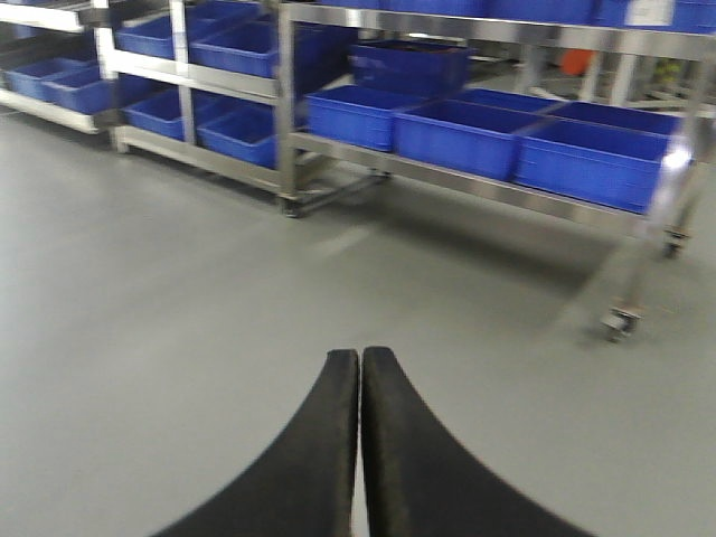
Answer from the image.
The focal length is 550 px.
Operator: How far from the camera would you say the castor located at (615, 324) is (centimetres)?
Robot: 170.5 centimetres, roughly.
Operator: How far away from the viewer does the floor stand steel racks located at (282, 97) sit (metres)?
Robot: I'd estimate 2.321 metres.
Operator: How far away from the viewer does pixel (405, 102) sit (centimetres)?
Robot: Depth: 241.0 centimetres.
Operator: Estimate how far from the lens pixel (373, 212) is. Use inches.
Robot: The camera is 102.7 inches from pixel (373, 212).
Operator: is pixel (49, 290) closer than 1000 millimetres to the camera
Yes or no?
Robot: No.
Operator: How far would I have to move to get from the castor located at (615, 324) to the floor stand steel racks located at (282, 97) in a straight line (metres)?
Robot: I get 1.528 metres.
